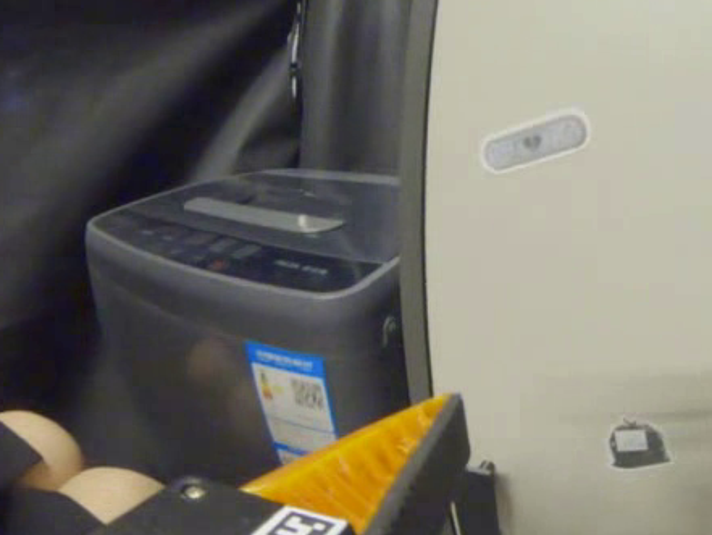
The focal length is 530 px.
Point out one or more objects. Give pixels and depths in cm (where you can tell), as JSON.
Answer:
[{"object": "washing machine", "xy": [244, 314], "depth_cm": 29.3}, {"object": "blue label", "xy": [293, 396]}]

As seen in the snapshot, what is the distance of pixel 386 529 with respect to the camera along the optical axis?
3.77 inches

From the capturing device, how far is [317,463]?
0.123 metres

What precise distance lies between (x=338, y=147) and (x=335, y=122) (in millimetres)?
40

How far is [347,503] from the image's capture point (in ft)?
0.350

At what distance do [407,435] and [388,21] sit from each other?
0.643 metres

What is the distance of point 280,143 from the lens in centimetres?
74.4

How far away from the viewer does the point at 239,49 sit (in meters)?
0.706

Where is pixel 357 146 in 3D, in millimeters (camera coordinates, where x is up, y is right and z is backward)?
(182, -3, -707)

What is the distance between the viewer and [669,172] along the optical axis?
15.5cm

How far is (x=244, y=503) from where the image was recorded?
0.097 m

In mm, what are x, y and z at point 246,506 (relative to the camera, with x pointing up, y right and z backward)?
(-53, -28, -96)

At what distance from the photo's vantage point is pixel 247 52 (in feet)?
2.338
